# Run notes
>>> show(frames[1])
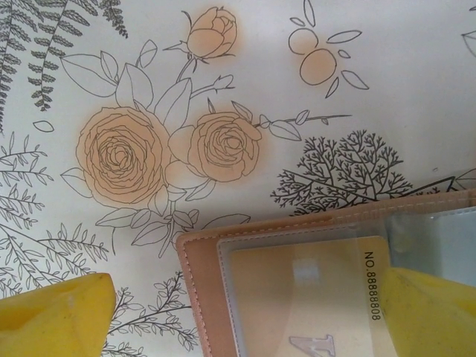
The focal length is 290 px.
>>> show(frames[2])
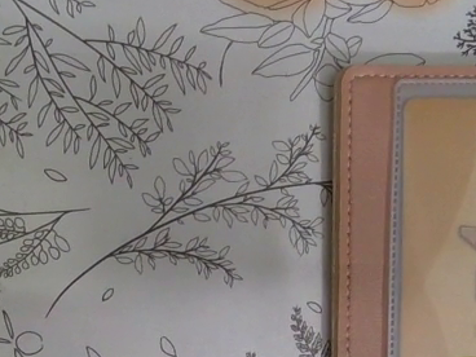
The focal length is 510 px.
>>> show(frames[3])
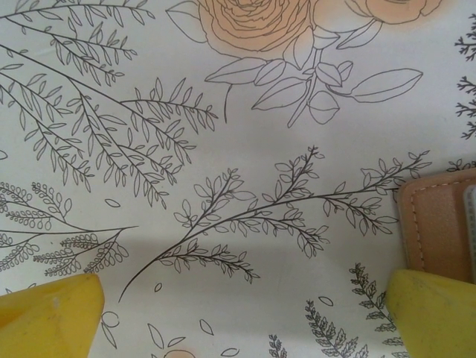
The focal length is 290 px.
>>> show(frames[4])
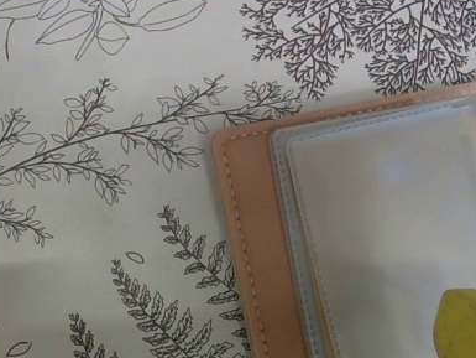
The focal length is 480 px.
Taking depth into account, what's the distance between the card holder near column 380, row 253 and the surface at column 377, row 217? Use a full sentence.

The Euclidean distance from the card holder near column 380, row 253 to the surface at column 377, row 217 measures 10 millimeters.

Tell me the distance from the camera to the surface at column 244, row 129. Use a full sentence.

The estimated depth of the surface at column 244, row 129 from the camera is 137 millimeters.

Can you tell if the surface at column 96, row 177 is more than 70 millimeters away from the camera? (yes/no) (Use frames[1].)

yes

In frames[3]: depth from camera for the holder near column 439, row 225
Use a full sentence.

The depth at the holder near column 439, row 225 is 85 millimeters.

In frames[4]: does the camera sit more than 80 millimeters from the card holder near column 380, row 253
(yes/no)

yes

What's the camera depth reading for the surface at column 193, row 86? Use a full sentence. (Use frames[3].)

The distance from the camera to the surface at column 193, row 86 is 93 millimeters.

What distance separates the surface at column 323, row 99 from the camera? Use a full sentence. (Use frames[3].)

Measured from the camera, the surface at column 323, row 99 is 88 millimeters away.

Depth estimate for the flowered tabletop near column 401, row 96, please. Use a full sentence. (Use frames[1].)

The range from the camera to the flowered tabletop near column 401, row 96 is 97 millimeters.

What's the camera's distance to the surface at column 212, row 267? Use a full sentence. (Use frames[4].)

Relative to the camera, the surface at column 212, row 267 sits at a depth of 135 millimeters.

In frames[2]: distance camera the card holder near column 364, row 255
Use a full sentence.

The camera is separated from the card holder near column 364, row 255 by 146 millimeters.

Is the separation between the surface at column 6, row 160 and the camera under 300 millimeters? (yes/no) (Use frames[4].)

yes

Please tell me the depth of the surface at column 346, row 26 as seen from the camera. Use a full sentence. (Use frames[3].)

Measured from the camera, the surface at column 346, row 26 is 85 millimeters away.

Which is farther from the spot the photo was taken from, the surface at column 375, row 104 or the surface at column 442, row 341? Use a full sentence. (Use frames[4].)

Given the surface at column 375, row 104 and the surface at column 442, row 341, the farther one from the lens is the surface at column 375, row 104.

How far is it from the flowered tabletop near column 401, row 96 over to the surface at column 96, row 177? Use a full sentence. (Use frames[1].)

A string stretched from the flowered tabletop near column 401, row 96 to the surface at column 96, row 177 would measure 118 millimeters.

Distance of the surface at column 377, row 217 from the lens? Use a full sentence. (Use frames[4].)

Measured from the camera, the surface at column 377, row 217 is 142 millimeters away.

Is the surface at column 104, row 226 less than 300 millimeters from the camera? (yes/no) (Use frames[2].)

yes

